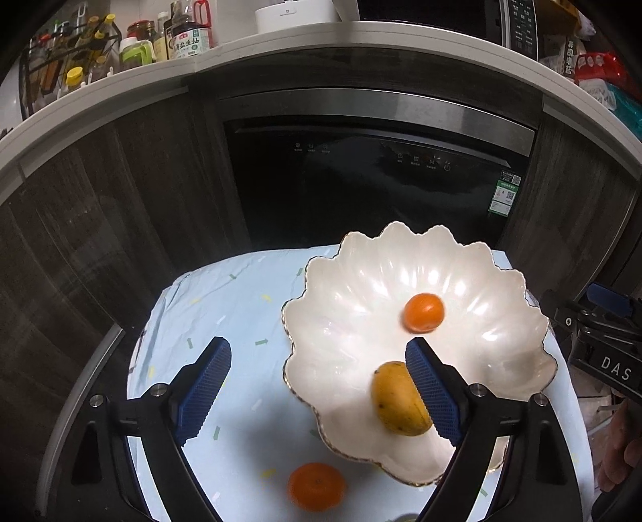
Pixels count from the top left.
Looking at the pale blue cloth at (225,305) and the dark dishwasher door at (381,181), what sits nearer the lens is the pale blue cloth.
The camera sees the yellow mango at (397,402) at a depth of 0.177 meters.
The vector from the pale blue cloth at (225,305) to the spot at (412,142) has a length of 0.377 meters.
